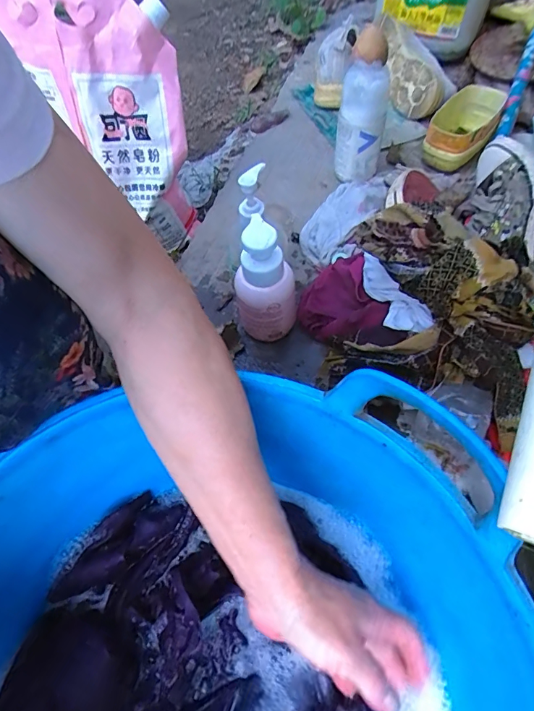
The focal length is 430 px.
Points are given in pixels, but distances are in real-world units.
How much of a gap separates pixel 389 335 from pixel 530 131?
545 mm

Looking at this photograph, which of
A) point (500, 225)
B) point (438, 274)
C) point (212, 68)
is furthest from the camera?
point (212, 68)

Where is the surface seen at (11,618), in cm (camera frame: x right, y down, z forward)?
(-19.6, 20.1, 33.0)

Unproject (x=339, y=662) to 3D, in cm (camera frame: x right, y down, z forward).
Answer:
(4.4, 18.4, 25.7)

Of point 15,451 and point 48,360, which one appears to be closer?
point 48,360

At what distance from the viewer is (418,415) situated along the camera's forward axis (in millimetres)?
436

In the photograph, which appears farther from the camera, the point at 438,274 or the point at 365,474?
the point at 438,274

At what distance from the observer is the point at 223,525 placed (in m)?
0.272

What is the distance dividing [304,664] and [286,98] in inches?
35.94

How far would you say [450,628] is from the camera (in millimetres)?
299

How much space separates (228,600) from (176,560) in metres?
0.060

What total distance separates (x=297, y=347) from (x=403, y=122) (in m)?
0.486

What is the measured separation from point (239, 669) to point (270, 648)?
0.094ft

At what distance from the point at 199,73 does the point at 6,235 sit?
3.492 ft

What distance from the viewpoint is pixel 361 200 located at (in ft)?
1.890

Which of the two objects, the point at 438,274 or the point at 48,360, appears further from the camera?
the point at 438,274

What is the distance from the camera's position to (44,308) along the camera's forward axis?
19.2 centimetres

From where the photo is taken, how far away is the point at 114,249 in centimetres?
20.8

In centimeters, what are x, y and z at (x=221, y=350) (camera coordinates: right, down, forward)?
(-2.9, -0.3, 26.9)

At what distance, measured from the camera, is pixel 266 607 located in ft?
0.889

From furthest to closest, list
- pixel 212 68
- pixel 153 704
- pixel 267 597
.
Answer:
1. pixel 212 68
2. pixel 153 704
3. pixel 267 597

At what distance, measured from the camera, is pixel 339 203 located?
58.5 cm

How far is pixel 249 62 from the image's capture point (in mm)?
1021
